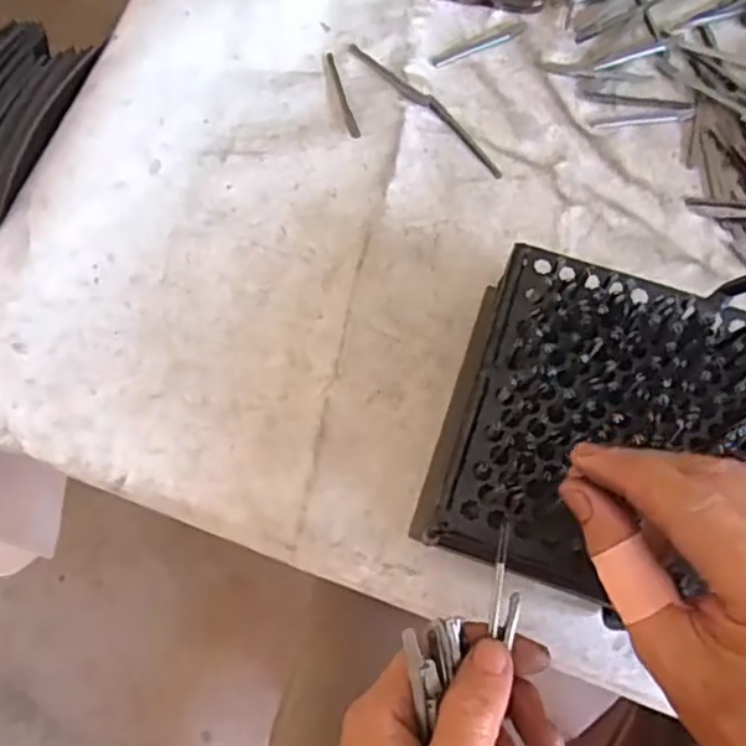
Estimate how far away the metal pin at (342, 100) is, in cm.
45.0
